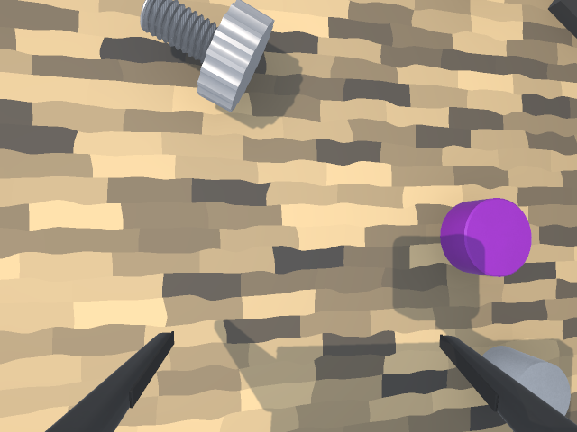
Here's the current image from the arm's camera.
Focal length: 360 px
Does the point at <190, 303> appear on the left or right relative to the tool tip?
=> left
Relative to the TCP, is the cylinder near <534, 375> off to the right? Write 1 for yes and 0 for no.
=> 1
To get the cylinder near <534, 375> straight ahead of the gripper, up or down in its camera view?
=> down
